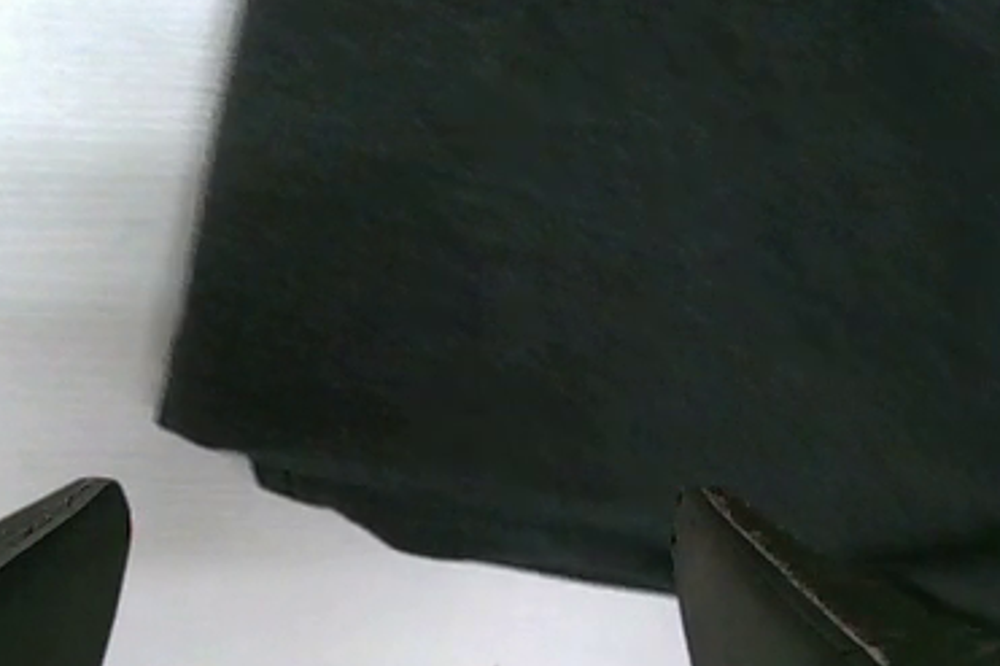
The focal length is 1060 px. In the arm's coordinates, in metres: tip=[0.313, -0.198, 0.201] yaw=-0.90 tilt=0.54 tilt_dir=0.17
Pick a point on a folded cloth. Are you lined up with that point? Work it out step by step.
Folded cloth: pixel (750, 246)
Spot straight below the gripper: (249, 208)
Offset right in the picture: about 0.151 m
Offset up in the picture: about -0.018 m
Picture right, in the arm's axes = (cos(yaw), sin(yaw)) = (cos(-0.90), sin(-0.90)) = (0.622, -0.783)
Picture up, in the arm's axes = (-sin(yaw), cos(yaw)) = (0.783, 0.622)
Move = offset right * picture right + offset up * picture up = 0.151 * (0.622, -0.783) + (-0.018) * (0.783, 0.622) = (0.080, -0.129) m
Target = tip + move = (0.313, -0.198) + (0.080, -0.129) = (0.393, -0.327) m
Distance to move = sqrt(0.080^2 + (-0.129)^2) = 0.152 m
Lined up (within 0.02 m)? 0.152 >= 0.02, so no
